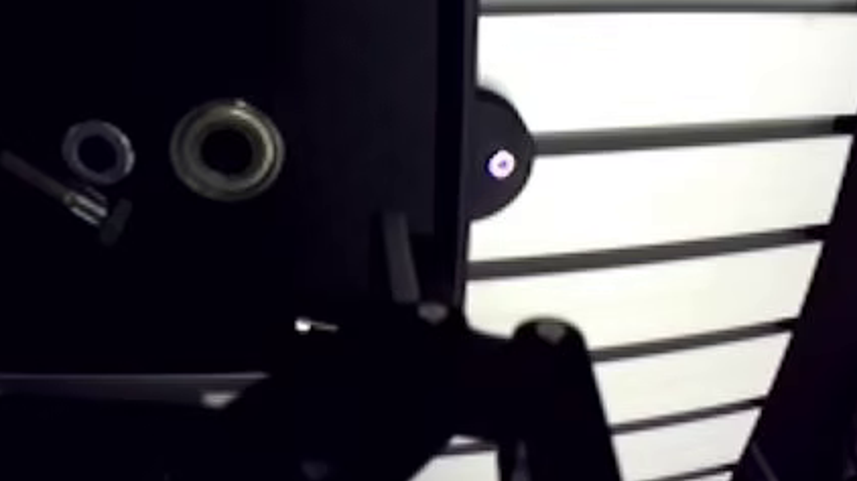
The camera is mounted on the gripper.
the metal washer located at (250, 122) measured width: 34mm
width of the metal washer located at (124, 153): 24mm
